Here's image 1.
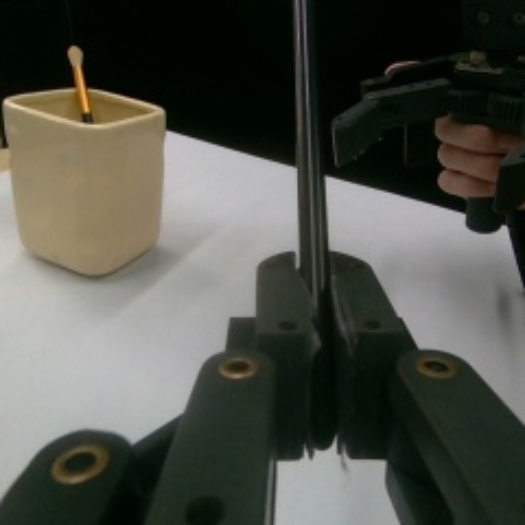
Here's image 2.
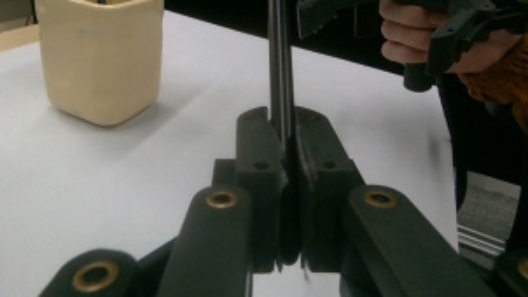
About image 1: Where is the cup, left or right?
left

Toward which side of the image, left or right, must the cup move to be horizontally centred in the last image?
right

